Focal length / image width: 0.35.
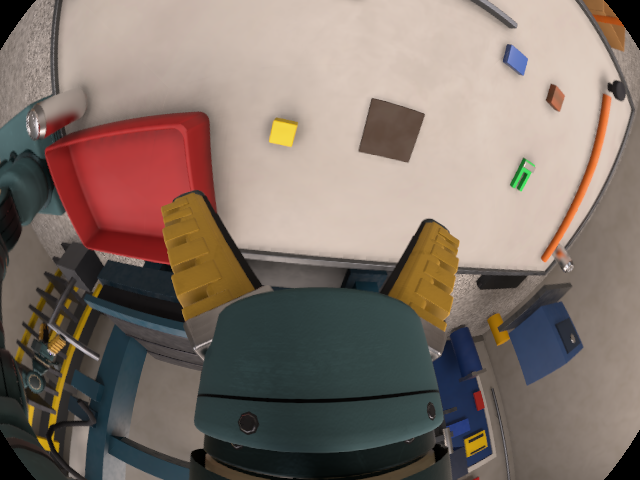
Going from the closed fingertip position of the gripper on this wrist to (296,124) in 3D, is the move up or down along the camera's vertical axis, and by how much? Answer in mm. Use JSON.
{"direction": "up", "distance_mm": 154}

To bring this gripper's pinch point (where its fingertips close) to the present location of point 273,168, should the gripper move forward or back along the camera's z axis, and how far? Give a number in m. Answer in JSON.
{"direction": "forward", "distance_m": 0.232}

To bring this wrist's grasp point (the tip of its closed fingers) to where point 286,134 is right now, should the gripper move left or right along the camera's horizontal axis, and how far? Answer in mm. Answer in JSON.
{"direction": "left", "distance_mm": 45}

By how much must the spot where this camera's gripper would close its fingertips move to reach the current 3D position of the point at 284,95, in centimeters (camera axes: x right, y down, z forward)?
(-4.8, -19.8, 15.2)

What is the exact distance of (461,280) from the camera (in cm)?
208.6

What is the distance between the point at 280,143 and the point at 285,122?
0.106 feet

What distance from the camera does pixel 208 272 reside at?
64mm

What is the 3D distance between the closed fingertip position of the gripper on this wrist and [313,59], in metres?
0.27

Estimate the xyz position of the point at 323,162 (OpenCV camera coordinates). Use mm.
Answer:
(6, -125, 346)

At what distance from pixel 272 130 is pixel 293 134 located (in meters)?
0.03

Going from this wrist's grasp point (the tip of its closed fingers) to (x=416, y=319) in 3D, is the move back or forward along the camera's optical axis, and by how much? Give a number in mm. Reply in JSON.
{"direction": "back", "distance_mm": 66}

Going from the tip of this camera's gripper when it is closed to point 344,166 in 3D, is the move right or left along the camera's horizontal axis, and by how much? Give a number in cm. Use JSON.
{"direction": "right", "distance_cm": 4.3}

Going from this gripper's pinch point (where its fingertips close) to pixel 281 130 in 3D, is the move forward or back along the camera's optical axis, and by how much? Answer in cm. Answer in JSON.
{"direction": "forward", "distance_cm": 16.7}

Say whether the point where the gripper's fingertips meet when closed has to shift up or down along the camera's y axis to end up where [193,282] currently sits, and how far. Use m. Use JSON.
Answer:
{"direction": "down", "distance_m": 0.021}

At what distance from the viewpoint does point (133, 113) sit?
0.25 metres

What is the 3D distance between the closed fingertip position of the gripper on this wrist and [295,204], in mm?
290

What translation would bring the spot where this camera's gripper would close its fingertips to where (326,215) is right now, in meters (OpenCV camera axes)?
(0.015, -0.038, 0.300)

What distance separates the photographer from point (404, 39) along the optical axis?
0.684 ft

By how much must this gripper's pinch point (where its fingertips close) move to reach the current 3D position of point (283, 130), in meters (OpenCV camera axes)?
(-0.049, -0.145, 0.167)

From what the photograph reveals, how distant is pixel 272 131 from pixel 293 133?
3.0 centimetres
